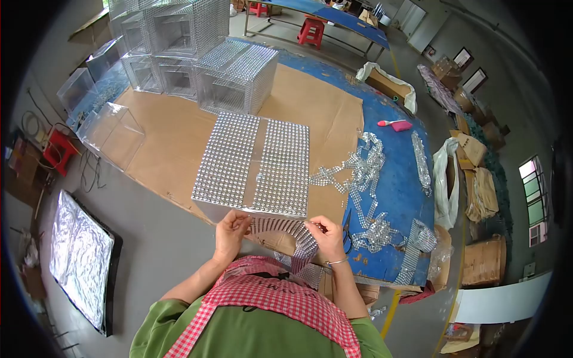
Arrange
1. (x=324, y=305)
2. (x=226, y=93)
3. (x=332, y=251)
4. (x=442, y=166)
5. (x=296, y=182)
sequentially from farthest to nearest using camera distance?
(x=442, y=166) → (x=226, y=93) → (x=296, y=182) → (x=332, y=251) → (x=324, y=305)

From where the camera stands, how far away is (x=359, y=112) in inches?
36.40

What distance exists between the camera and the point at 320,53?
80.74 inches

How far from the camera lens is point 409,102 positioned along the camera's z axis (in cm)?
123.7

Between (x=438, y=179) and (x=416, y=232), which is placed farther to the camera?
(x=438, y=179)

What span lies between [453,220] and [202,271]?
4.535 feet

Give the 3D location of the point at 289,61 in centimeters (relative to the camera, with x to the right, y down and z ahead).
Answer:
(2.8, -74.9, 96.5)

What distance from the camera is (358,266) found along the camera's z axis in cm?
62.1

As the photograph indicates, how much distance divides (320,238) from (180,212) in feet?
3.546

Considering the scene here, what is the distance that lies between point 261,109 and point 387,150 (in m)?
0.686

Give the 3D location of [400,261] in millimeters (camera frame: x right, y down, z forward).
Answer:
(524, 359, 648)

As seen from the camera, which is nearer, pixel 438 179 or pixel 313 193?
pixel 313 193

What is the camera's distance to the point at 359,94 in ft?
3.270

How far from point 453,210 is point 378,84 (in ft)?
3.867

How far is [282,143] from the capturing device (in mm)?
454

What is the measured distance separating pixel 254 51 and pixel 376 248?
93.7 centimetres

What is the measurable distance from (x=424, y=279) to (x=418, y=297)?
14.1 cm

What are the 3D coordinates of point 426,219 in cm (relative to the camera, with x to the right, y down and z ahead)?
(75.4, 20.2, 74.9)

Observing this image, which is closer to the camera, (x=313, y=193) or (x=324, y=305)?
(x=324, y=305)

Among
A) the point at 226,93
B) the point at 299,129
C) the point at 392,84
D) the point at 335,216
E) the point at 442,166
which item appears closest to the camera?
the point at 299,129

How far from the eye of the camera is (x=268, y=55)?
22.98 inches

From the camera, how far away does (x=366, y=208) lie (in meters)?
0.724

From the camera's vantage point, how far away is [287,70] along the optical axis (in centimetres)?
93.8
